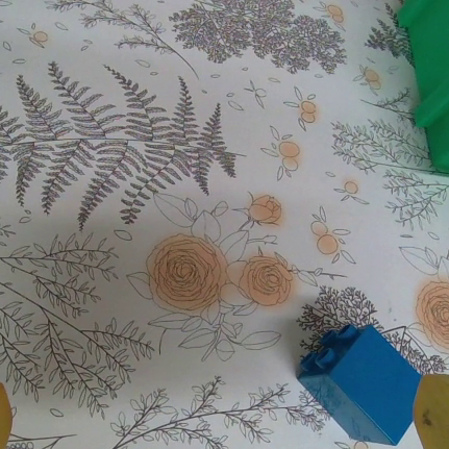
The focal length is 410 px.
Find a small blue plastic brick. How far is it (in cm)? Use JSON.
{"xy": [363, 380], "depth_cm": 16.7}
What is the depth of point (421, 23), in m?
0.28
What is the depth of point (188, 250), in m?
0.20
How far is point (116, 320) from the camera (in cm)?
18.5
